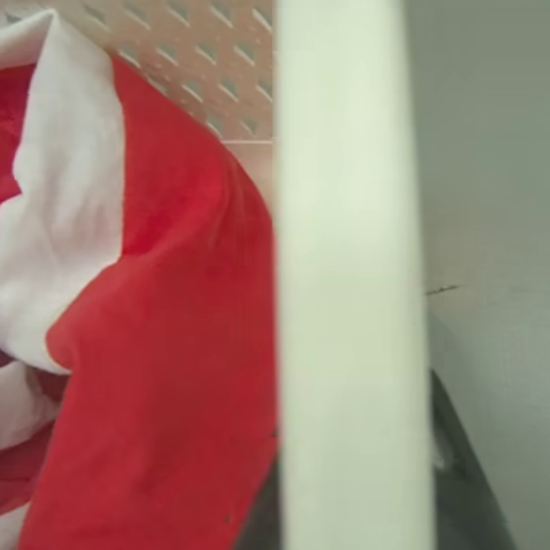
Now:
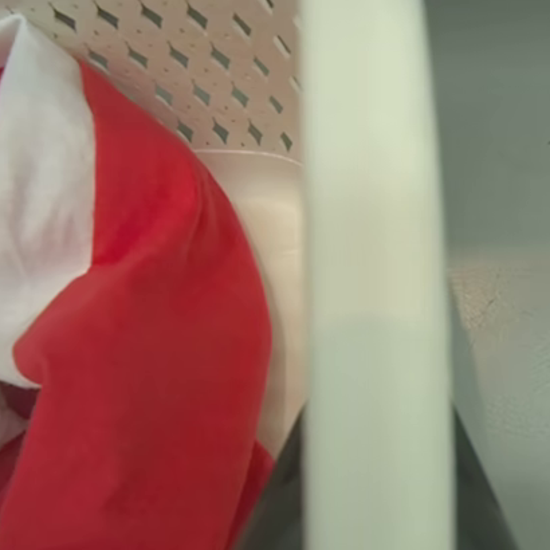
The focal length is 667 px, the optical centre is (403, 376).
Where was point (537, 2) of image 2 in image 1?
out of view
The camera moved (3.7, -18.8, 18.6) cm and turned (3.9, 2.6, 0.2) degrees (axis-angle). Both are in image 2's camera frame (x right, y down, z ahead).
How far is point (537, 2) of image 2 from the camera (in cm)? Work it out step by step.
Same point in image 1: out of view, so can't triangulate
Depth: about 21.4 cm
